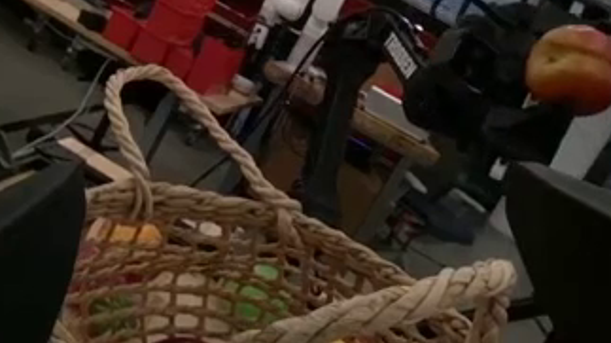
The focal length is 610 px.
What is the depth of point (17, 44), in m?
4.349
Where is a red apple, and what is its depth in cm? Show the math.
Location: (576, 59)
Opposite edges: (561, 105), (590, 27)
Size in the image = sqrt((590 - 561)^2 + (105 - 27)^2) = 83 px
Physical size ≈ 6.2 cm
Distance = focal length * physical size / size in the image = 610 * 6.2 / 83 = 45.6 cm
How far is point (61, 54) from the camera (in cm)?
457.1
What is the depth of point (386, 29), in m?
0.826
